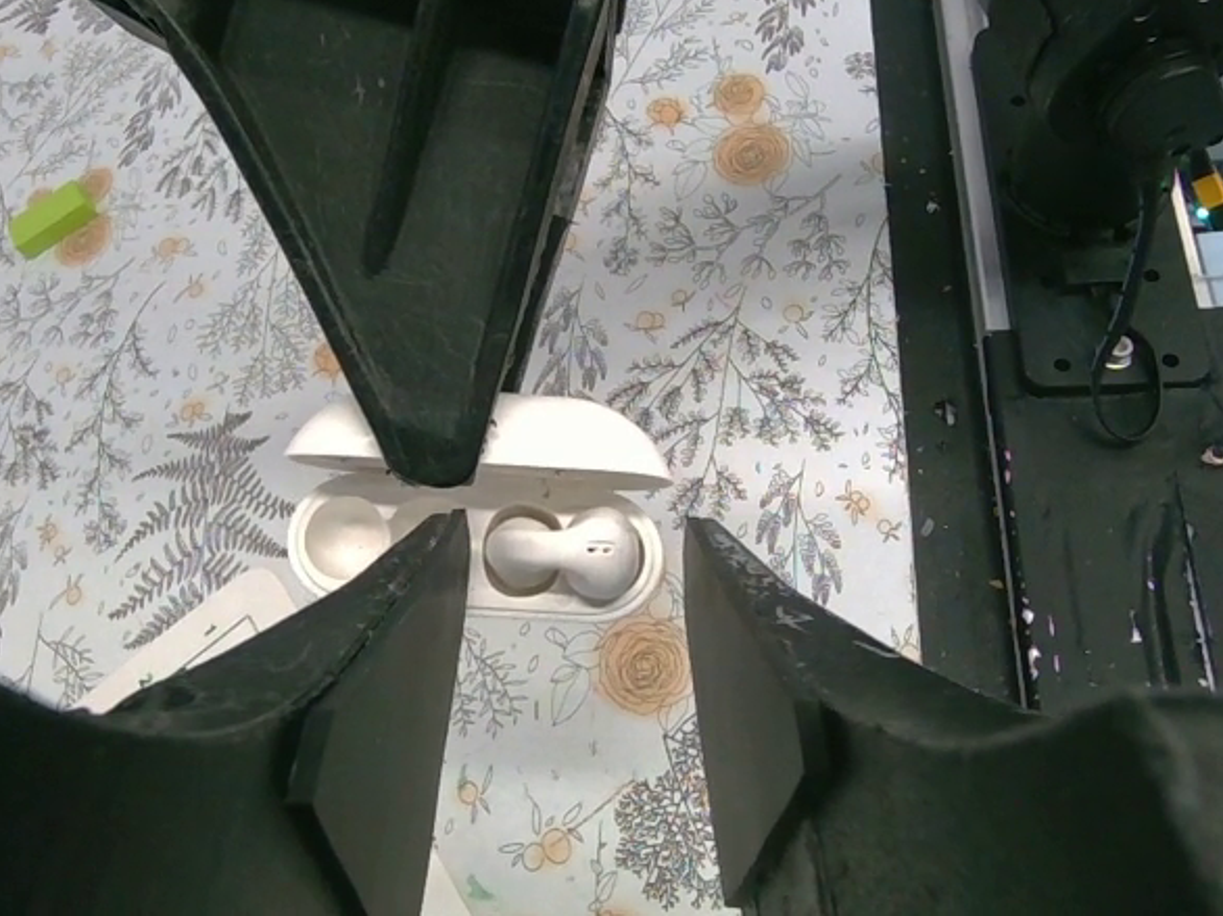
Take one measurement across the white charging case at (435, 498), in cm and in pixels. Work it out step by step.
Physical span ≈ 5.9 cm
Edge pixels: (313, 490), (648, 514)
Span in pixels = √((648 − 313)² + (514 − 490)²) = 336 px
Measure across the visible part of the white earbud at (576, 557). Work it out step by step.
Physical span ≈ 2.6 cm
Edge pixels: (490, 567), (642, 551)
Span in pixels = √((642 − 490)² + (567 − 551)²) = 153 px
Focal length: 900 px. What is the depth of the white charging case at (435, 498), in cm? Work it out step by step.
Distance from the camera = focal length × physical span / span in pixels = 900 × 5.9 / 336 = 15.8 cm
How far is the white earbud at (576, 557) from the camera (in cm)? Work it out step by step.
Distance from the camera = focal length × physical span / span in pixels = 900 × 2.6 / 153 = 15.3 cm
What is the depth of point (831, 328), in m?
0.410
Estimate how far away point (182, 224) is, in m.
0.533
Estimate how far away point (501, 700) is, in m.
0.376
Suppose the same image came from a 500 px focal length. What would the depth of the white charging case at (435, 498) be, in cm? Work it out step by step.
Distance from the camera = focal length × physical span / span in pixels = 500 × 5.9 / 336 = 8.8 cm
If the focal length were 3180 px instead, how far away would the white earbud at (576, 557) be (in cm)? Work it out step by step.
Distance from the camera = focal length × physical span / span in pixels = 3180 × 2.6 / 153 = 54.0 cm
